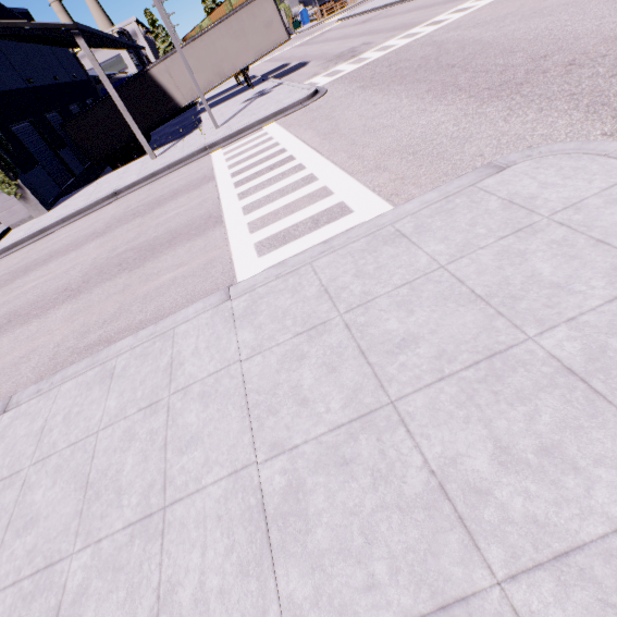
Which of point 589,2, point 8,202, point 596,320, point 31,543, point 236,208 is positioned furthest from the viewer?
point 8,202

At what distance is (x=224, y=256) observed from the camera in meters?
6.60

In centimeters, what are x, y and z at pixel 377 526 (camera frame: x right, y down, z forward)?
(44, 143, 237)

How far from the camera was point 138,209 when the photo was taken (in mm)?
11427

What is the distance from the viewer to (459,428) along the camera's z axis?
2.64m

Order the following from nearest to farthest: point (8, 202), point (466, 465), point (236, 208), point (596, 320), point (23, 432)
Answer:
point (466, 465), point (596, 320), point (23, 432), point (236, 208), point (8, 202)

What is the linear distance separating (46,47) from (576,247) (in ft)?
120

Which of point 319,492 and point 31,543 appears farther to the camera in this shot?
point 31,543

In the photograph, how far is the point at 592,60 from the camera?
720cm

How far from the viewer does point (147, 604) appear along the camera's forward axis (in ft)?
8.11

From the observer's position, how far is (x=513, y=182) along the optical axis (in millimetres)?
4626

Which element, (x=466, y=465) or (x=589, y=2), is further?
(x=589, y=2)

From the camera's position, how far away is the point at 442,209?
4.74m

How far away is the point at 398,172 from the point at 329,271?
10.6 feet

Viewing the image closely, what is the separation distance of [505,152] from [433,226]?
2517 mm

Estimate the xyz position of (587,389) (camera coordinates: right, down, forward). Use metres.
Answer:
(1.94, 0.56, 2.55)

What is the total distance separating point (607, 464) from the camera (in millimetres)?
2211

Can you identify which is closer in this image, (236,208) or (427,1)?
(236,208)

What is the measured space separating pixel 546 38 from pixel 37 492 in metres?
14.0

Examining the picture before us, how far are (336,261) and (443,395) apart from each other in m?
2.38

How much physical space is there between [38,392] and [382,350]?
4.88m

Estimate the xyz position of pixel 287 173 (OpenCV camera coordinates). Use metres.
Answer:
(-0.54, -3.46, 8.77)

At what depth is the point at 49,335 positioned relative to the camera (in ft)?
22.2
